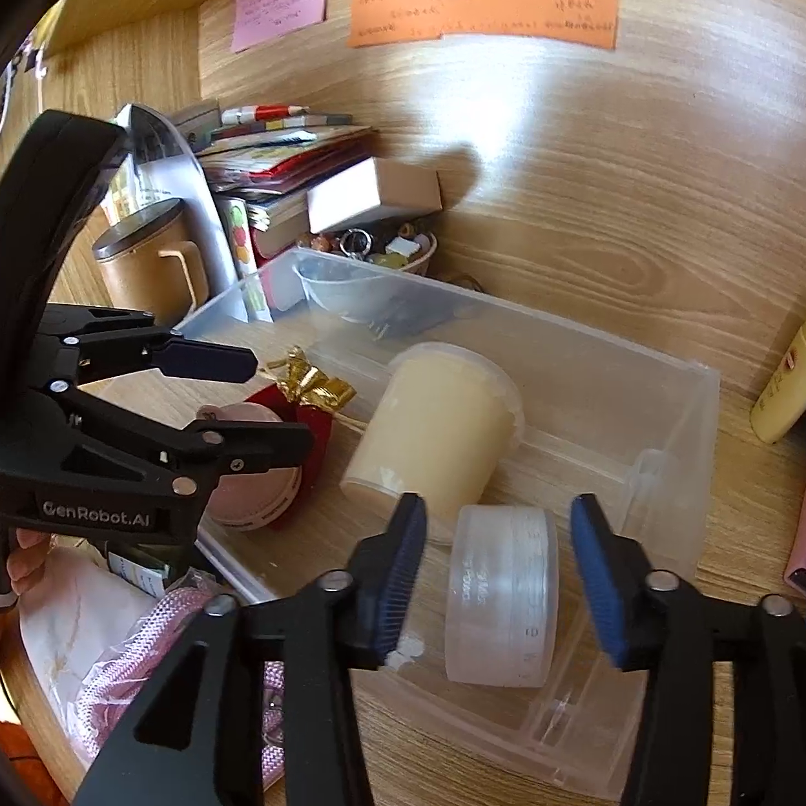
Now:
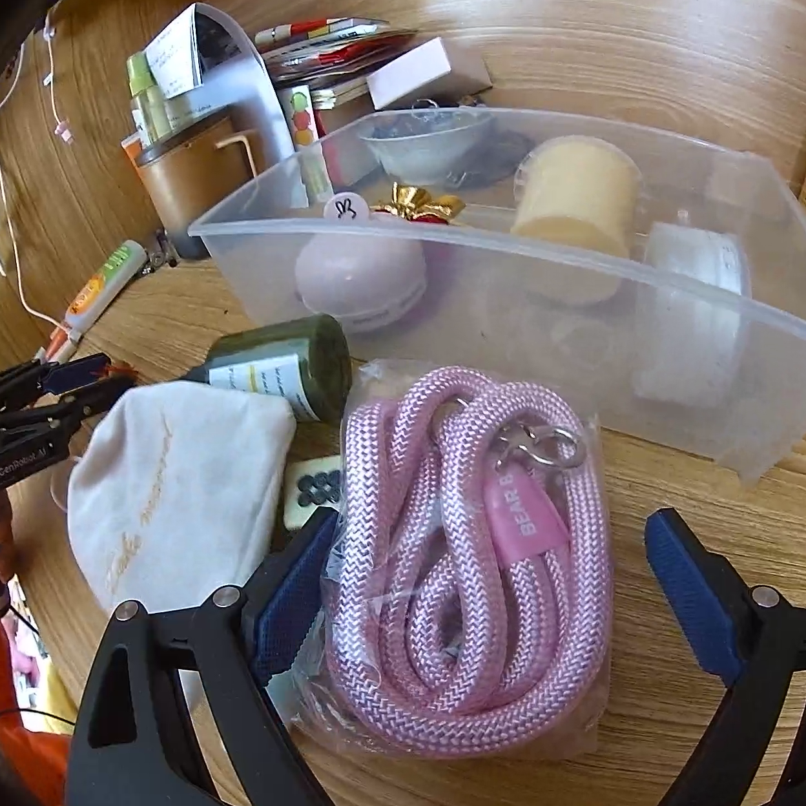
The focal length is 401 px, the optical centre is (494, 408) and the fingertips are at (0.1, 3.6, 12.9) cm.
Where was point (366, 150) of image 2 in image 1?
[296, 280]
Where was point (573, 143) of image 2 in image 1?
[435, 359]
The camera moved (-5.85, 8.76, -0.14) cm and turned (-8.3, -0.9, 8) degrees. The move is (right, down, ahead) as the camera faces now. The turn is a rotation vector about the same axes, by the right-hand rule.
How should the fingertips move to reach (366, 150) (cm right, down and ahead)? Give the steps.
Same point in image 1: (296, 280)
Lens distortion: too large to triangulate
Estimated depth ≈ 23.4 cm
Right of the camera ≈ -9.2 cm
Down from the camera ≈ -18.5 cm
Offset = (right, down, depth) - fingertips = (-9.2, -18.5, 23.4) - (0.1, 3.6, 12.9) = (-9.3, -22.1, 10.5) cm
Between the fingers? no
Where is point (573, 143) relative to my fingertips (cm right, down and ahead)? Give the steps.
Same point in image 1: (435, 359)
Lens distortion: too large to triangulate
Estimated depth ≈ 16.1 cm
Right of the camera ≈ 3.9 cm
Down from the camera ≈ -12.8 cm
Offset = (right, down, depth) - fingertips = (3.9, -12.8, 16.1) - (0.1, 3.6, 12.9) = (3.8, -16.4, 3.2) cm
Between the fingers? no
